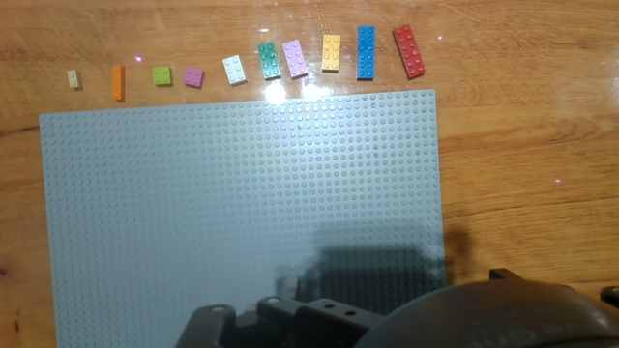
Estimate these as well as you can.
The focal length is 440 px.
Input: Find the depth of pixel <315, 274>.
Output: 0.427 m.
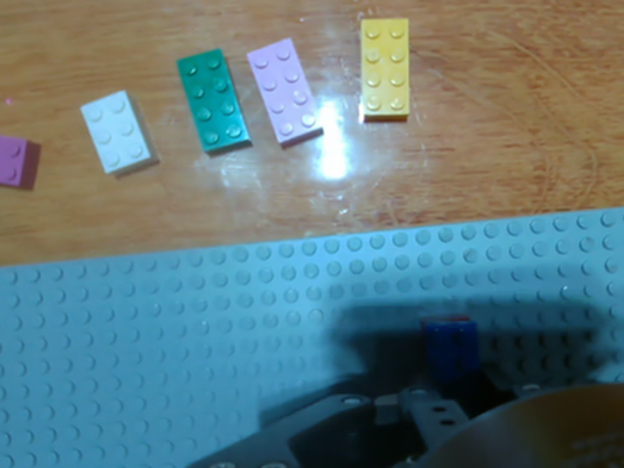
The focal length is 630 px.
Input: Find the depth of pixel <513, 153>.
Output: 0.222 m.
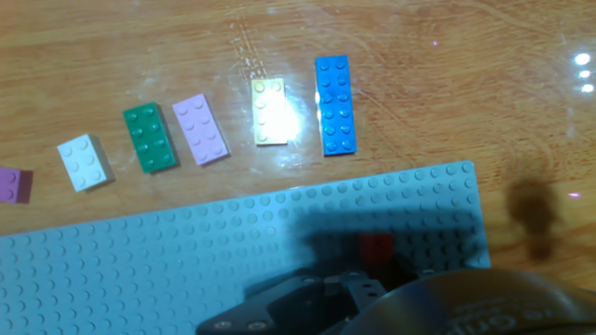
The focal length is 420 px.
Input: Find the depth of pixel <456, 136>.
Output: 0.219 m.
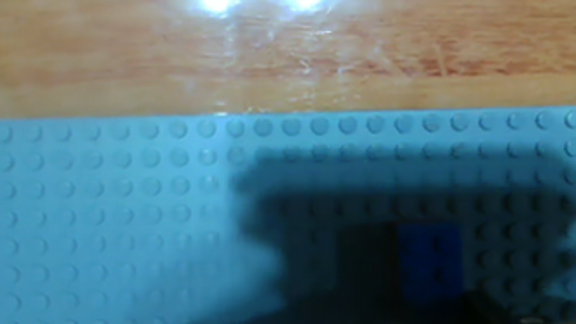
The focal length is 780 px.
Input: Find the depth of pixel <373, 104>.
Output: 0.222 m.
